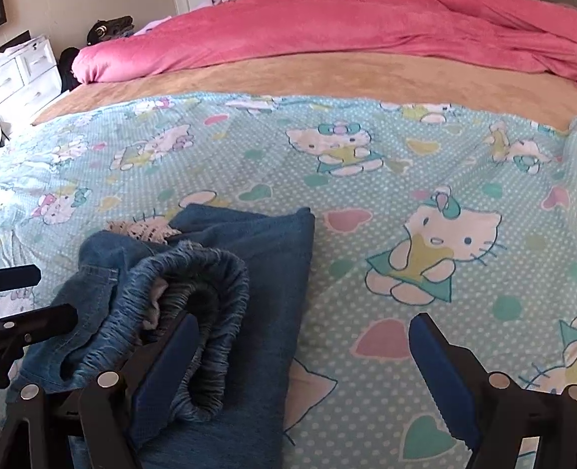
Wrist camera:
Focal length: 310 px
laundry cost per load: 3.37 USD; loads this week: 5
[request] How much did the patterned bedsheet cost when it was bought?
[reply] I can't tell what the bedsheet cost from the photo.
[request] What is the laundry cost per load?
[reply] 3.37 USD
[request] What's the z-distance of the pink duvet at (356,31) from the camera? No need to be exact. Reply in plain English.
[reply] Measured from the camera, the pink duvet at (356,31) is 58 centimeters away.
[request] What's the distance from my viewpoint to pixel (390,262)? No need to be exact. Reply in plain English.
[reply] The distance between the lens and pixel (390,262) is 21 centimeters.
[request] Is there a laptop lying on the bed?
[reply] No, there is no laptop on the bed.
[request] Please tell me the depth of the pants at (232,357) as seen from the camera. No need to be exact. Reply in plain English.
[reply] The depth at the pants at (232,357) is 15 centimeters.
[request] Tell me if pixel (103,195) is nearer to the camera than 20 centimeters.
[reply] nope
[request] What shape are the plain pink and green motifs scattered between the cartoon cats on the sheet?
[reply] They are heart-shaped.
